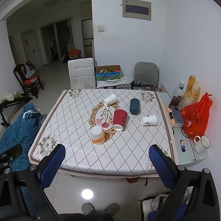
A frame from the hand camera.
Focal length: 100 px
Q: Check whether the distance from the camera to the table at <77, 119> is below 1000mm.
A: yes
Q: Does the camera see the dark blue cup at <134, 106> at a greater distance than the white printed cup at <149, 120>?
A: yes
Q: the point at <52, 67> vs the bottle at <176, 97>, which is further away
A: the point at <52, 67>
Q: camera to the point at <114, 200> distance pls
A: 820mm
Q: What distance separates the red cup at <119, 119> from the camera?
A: 597mm
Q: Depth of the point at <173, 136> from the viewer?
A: 565mm
